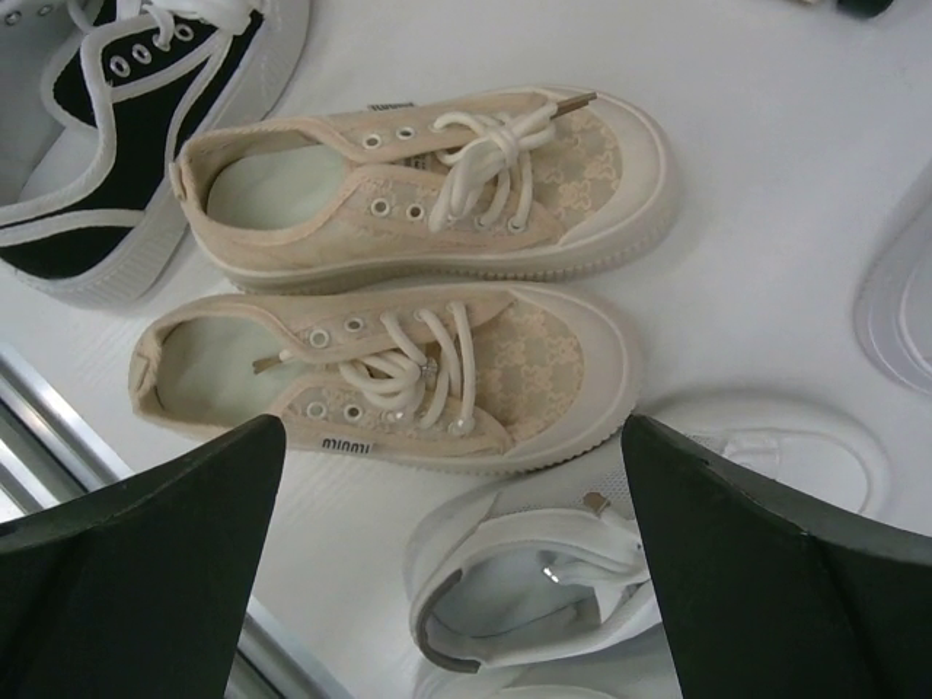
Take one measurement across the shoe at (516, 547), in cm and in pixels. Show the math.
Real span ≈ 7.8 cm
Endpoints: (501, 483), (544, 660)
Span in pixels = √((544 − 501)² + (660 − 483)²) = 182 px
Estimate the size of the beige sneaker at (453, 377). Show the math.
Real span ≈ 22.6 cm
Endpoints: (130, 377), (640, 377)
Span in pixels = 640 − 130 = 510 px
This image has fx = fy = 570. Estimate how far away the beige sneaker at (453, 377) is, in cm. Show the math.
Depth = focal length × real span ÷ span in pixels = 570 × 22.6 ÷ 510 = 25.3 cm
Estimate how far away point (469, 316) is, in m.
0.26
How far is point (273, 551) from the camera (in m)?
0.31
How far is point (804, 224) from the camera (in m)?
0.31
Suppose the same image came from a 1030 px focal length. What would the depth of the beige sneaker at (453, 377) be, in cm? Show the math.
Depth = focal length × real span ÷ span in pixels = 1030 × 22.6 ÷ 510 = 45.6 cm
